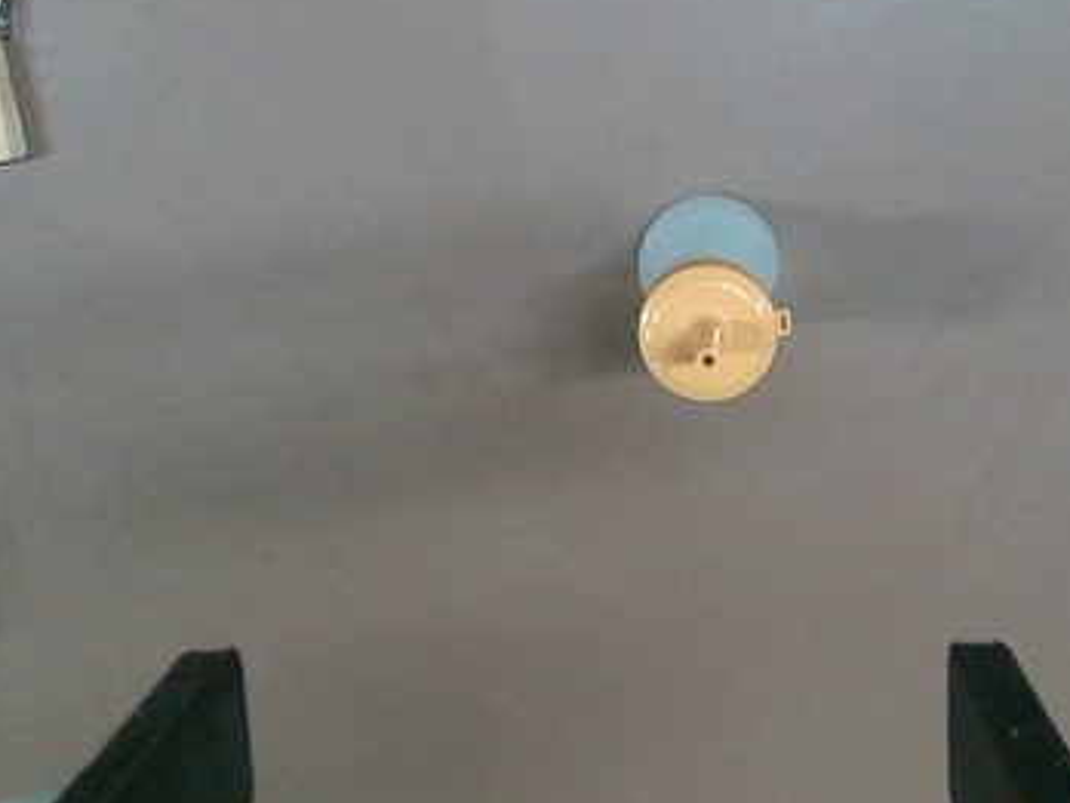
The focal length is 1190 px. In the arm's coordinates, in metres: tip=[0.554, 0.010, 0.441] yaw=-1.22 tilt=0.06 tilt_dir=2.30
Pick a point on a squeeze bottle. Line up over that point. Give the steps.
Squeeze bottle: at (717, 321)
Where the gripper would land: (687, 279)
Offset right in the image ~ 0.012 m
Offset up in the image ~ -0.014 m
Image right, in the arm's axes = (cos(yaw), sin(yaw)) = (cos(-1.22), sin(-1.22)) = (0.344, -0.939)
Image up, in the arm's axes = (-sin(yaw), cos(yaw)) = (0.939, 0.344)
Move = offset right * image right + offset up * image up = 0.012 * (0.344, -0.939) + (-0.014) * (0.939, 0.344) = (-0.009, -0.016) m
Target = tip + move = (0.554, 0.010) + (-0.009, -0.016) = (0.545, -0.006) m
Length of the move = sqrt((-0.009)**2 + (-0.016)**2) = 0.018 m
Lined up before moving (within 0.02 m)? 0.018 < 0.02, so yes
